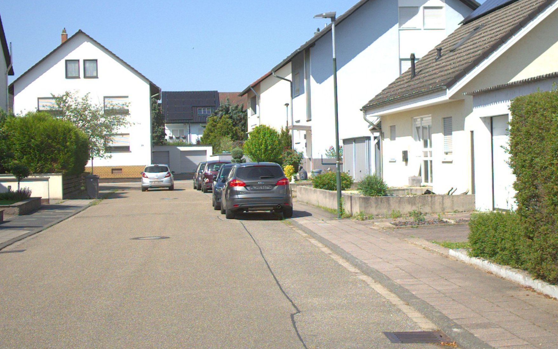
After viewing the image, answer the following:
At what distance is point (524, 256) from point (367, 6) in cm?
4340

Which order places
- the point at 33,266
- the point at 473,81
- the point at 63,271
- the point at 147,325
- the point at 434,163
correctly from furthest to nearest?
the point at 434,163
the point at 473,81
the point at 33,266
the point at 63,271
the point at 147,325

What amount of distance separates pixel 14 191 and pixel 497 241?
88.7 feet

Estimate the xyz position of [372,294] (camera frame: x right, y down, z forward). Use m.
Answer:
(1.06, 1.35, 12.34)

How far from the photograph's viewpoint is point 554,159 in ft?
34.8

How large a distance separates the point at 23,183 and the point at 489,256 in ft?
97.8

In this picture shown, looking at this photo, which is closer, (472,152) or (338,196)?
(472,152)

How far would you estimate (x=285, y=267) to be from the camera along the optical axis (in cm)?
1550

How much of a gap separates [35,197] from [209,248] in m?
19.8

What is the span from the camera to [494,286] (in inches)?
492

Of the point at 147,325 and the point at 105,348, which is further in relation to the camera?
the point at 147,325

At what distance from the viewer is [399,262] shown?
51.0 ft

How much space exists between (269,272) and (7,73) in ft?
169

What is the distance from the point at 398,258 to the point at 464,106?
14983 mm

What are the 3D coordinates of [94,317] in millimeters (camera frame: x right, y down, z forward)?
(-1786, 1373, 10556)

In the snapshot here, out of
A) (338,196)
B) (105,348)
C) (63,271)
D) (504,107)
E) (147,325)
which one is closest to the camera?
(105,348)

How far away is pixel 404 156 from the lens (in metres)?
39.0

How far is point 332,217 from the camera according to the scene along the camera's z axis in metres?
27.1

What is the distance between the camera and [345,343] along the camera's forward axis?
9177 mm

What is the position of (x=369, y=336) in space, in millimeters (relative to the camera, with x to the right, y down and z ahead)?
(794, 1408, 9542)

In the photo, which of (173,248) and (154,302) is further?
(173,248)

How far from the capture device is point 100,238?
21.8m

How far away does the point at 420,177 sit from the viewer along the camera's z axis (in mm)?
34098
